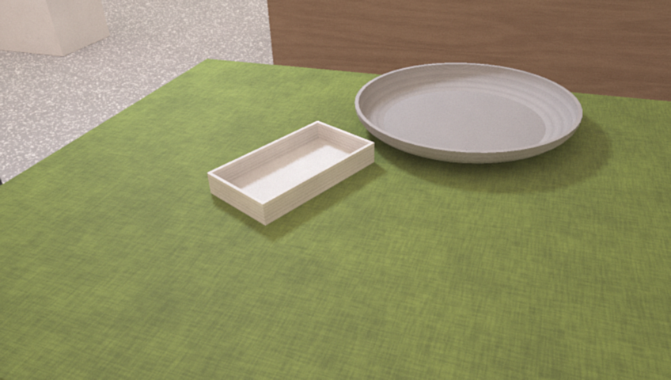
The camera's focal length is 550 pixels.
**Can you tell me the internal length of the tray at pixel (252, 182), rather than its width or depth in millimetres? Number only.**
133

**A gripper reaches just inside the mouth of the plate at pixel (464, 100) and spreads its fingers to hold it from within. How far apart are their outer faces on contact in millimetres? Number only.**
226

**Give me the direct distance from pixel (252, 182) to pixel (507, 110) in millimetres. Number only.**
303

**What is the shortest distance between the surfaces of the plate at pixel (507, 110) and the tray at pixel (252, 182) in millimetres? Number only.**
12

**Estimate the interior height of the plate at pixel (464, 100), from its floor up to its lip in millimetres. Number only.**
24

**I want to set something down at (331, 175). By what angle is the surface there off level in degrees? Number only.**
90

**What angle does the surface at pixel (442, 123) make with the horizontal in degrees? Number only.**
0

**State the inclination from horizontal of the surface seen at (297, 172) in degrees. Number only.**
0

